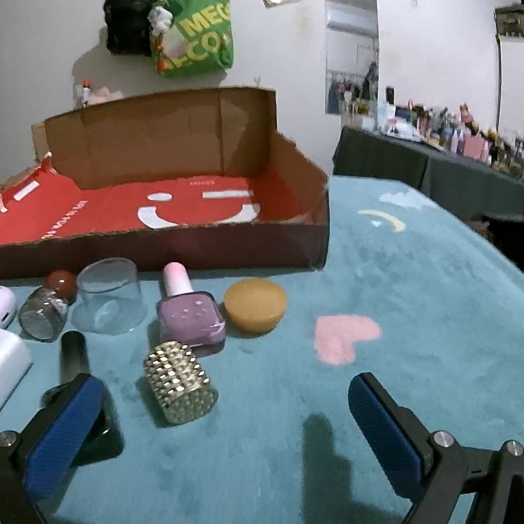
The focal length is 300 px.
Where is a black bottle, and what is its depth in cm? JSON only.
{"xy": [74, 356], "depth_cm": 13.9}
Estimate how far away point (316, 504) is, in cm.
9.0
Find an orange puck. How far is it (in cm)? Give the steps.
Position in the image: (256, 309)
Endpoints: (223, 306), (286, 306)
Span in pixels = 286 - 223 = 63 px
Physical span ≈ 3.6 cm
Distance = focal length · physical span / span in pixels = 300 · 3.6 / 63 = 17.1 cm
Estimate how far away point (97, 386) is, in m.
0.103
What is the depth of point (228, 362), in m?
0.155
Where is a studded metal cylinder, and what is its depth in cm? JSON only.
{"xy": [179, 379], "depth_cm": 11.9}
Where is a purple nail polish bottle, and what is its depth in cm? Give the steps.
Position in the image: (192, 317)
Endpoints: (157, 303), (222, 315)
Span in pixels = √((222 - 157)² + (315 - 303)²) = 66 px
Physical span ≈ 3.8 cm
Distance = focal length · physical span / span in pixels = 300 · 3.8 / 66 = 17.3 cm
